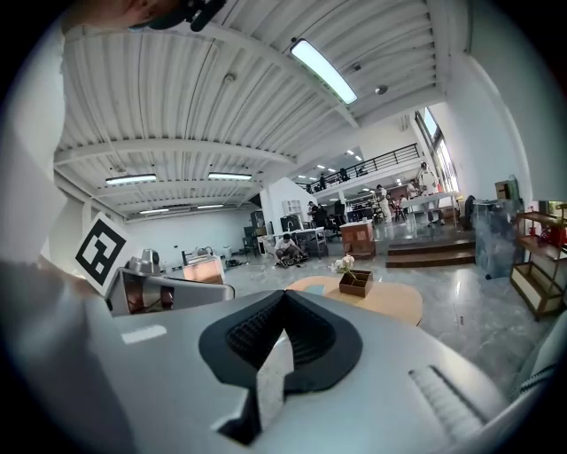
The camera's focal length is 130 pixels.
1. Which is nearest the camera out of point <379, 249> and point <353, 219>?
point <379, 249>
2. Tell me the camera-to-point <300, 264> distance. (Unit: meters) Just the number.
3.21
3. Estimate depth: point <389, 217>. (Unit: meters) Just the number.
4.11
